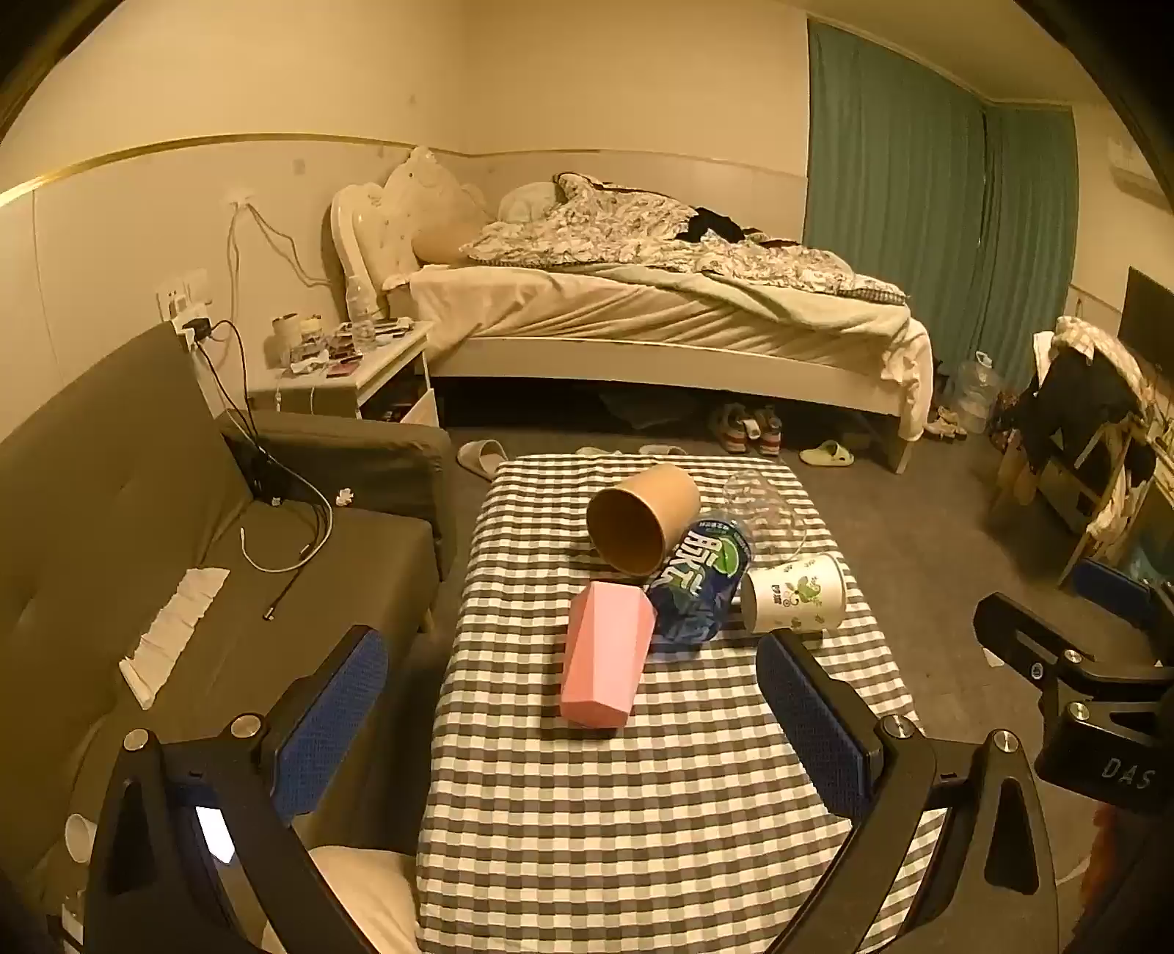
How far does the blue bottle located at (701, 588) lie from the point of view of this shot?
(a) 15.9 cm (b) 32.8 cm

b

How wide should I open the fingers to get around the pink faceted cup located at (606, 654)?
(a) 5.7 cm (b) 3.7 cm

a

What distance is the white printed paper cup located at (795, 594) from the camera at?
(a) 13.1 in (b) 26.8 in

a

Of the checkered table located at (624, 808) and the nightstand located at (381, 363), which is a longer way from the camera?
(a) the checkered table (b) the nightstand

b

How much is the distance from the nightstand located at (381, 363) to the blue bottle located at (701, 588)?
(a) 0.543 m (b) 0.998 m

b

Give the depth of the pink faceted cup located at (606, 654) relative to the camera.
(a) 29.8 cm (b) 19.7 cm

a

